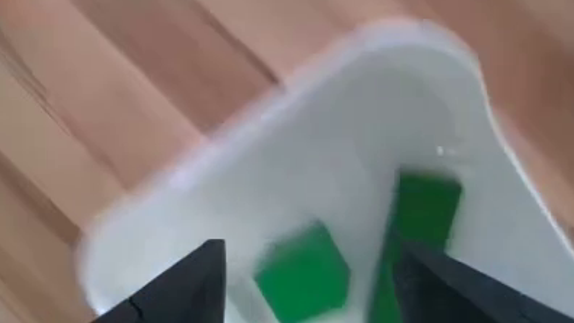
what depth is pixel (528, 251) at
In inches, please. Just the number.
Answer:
8.1
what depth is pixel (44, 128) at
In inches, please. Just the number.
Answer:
9.4
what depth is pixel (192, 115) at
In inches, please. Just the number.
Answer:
8.8
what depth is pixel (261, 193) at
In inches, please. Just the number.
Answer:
8.7
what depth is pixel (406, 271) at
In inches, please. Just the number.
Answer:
3.8
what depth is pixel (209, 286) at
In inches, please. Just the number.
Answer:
3.3
